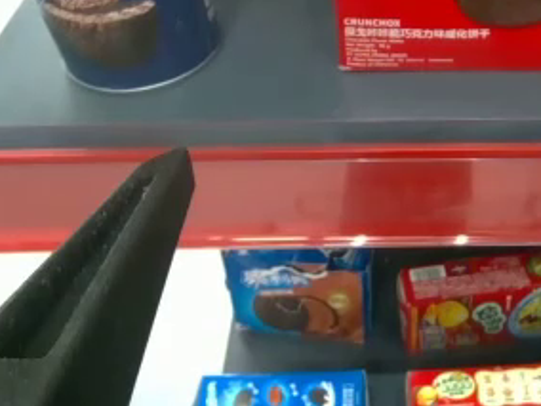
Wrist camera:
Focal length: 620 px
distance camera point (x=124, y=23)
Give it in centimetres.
~24.9cm

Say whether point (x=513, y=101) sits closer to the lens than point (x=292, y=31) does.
yes

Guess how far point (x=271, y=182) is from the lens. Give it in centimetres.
~24.3cm

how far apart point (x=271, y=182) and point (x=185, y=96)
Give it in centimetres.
~5.3cm

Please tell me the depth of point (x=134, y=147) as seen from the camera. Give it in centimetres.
~25.5cm

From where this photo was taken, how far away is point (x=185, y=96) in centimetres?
~26.3cm

